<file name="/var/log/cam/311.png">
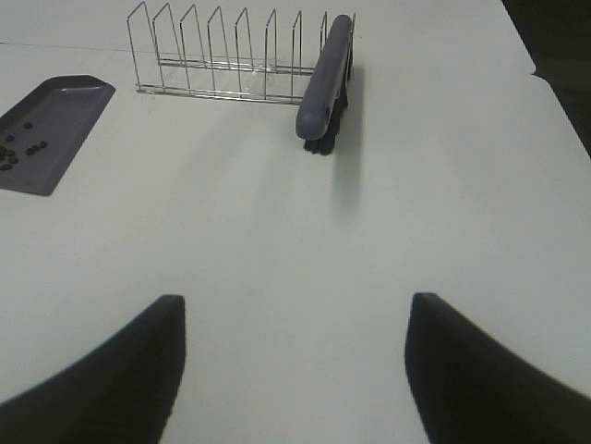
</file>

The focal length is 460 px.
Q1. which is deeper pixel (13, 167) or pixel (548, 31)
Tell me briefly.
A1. Pixel (548, 31) is further away.

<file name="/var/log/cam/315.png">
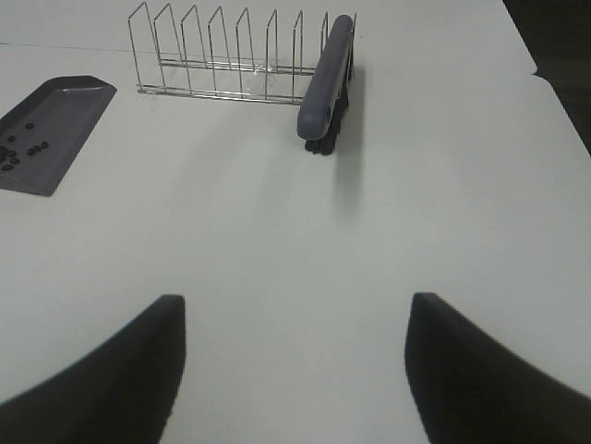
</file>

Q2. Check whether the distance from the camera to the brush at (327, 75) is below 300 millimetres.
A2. no

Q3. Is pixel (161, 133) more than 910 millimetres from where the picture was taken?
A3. no

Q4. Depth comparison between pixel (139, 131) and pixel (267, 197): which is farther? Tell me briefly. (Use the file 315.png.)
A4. Pixel (139, 131) is further away.

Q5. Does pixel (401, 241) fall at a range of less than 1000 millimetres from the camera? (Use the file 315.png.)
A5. yes

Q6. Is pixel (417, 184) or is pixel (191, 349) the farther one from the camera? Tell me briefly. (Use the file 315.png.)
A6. Pixel (417, 184) is farther.

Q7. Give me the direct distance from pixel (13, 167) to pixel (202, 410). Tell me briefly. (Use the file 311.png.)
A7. Approximately 377 millimetres.

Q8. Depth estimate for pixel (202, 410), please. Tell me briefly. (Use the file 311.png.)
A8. About 357 millimetres.

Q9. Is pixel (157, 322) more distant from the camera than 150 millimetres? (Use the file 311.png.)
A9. no

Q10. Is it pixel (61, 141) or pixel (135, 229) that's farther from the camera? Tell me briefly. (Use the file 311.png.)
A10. Pixel (61, 141) is the farther one.

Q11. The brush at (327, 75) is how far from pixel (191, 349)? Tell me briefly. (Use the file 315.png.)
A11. Best guess: 301 millimetres.

